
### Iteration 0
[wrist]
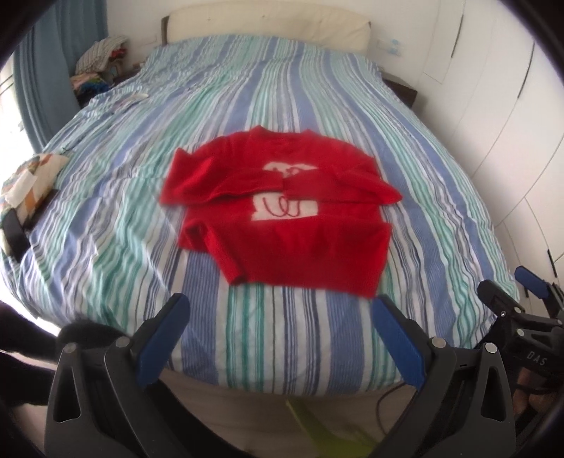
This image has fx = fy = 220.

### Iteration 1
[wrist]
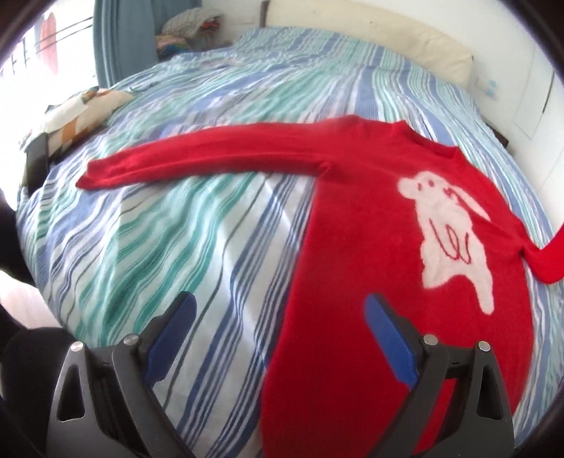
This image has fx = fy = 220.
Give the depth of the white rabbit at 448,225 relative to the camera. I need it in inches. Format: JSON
{"answer_in": 7.8}
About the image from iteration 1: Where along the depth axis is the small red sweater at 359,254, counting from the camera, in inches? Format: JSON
{"answer_in": 6.7}
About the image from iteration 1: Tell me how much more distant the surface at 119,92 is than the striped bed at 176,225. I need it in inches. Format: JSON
{"answer_in": 8.1}
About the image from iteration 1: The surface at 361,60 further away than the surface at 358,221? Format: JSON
{"answer": true}
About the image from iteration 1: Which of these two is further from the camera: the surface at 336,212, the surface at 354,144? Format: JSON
{"answer": "surface at 354,144"}
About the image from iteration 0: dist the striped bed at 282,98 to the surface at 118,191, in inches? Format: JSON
{"answer_in": 23.0}
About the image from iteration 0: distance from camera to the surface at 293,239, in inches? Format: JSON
{"answer_in": 12.1}
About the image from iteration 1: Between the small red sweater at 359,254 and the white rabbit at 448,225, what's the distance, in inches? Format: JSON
{"answer_in": 5.4}
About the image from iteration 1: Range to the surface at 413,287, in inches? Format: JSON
{"answer_in": 6.0}
